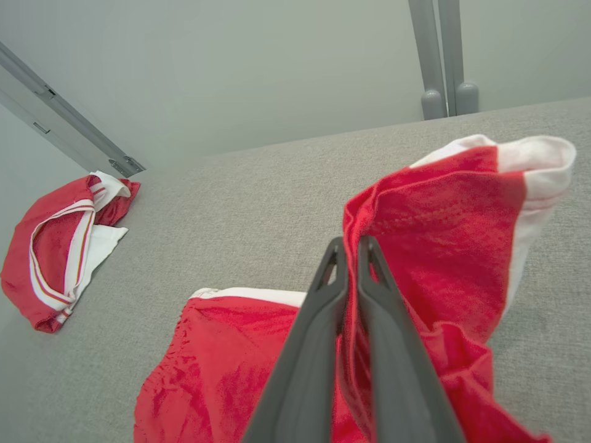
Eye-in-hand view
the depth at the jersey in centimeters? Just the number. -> 39.9
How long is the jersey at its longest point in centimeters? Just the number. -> 20.5
